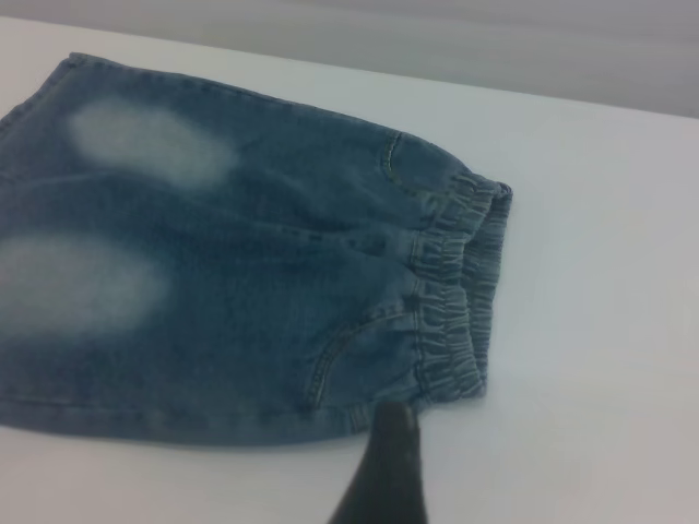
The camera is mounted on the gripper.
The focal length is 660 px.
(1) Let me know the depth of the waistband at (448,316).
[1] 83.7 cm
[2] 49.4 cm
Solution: [2]
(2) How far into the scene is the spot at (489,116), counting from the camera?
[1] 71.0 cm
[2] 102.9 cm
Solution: [1]
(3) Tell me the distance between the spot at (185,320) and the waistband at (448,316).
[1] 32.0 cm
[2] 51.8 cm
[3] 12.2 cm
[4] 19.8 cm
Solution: [4]
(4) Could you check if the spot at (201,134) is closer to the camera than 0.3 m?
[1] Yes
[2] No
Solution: [2]
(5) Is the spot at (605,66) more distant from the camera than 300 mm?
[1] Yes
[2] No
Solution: [1]
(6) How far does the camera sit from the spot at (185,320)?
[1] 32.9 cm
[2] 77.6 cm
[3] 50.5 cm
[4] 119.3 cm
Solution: [3]
